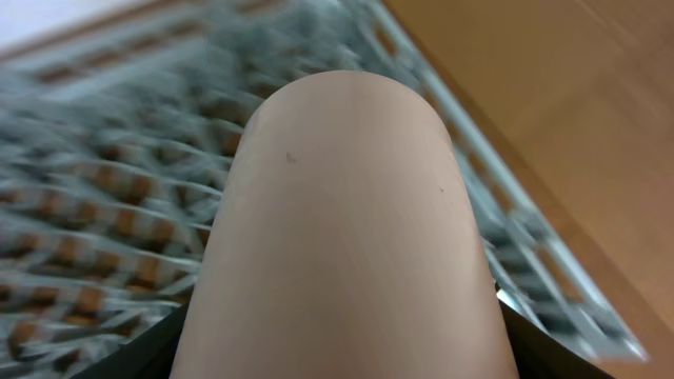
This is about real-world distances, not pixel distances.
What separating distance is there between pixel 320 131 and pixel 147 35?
14.45 inches

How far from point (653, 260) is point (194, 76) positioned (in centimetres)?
54.1

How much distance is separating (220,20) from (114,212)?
0.795 feet

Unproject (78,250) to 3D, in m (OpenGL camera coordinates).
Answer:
(-0.243, -0.059, -0.323)

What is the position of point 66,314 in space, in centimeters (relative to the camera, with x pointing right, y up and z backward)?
(-24.2, -11.4, -30.6)

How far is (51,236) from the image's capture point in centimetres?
32.2

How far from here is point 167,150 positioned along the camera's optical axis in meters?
0.362

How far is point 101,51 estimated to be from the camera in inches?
13.50

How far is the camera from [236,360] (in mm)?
60

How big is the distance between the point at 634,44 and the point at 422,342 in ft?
1.130

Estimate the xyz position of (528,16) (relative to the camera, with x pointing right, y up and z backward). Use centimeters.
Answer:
(19.2, 17.0, -33.4)

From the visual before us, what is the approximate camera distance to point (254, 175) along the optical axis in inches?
3.37

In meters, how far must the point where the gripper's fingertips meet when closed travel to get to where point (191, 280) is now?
0.272

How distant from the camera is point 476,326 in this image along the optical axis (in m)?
0.068

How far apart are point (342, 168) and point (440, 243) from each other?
0.089 feet

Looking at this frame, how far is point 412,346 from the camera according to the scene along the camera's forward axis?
6.0 centimetres

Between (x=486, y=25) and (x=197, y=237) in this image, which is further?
(x=486, y=25)

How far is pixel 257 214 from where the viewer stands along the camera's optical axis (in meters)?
0.077

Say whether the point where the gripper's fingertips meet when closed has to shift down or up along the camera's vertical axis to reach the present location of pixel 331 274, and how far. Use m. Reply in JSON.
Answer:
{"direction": "up", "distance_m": 0.019}

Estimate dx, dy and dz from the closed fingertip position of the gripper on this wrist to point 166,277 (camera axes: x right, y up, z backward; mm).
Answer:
(-159, -51, -230)

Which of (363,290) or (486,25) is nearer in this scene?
(363,290)

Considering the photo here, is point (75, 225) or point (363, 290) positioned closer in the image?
point (363, 290)

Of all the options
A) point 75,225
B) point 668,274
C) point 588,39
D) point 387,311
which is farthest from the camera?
point 668,274

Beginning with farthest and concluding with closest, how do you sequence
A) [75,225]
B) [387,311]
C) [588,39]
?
[75,225]
[588,39]
[387,311]

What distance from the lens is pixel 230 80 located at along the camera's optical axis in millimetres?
396

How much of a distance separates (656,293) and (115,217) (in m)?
0.582

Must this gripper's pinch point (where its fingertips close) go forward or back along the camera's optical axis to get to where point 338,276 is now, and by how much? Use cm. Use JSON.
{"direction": "back", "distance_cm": 3.0}
